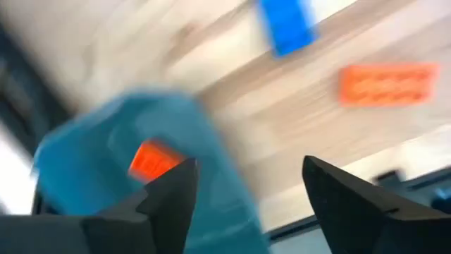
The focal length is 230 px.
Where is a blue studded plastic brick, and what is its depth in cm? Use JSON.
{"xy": [289, 22], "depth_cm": 20.5}
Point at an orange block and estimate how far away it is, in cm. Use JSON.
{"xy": [395, 85], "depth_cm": 20.8}
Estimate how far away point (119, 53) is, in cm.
23.2
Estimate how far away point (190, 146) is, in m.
0.26
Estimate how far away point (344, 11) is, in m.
0.20
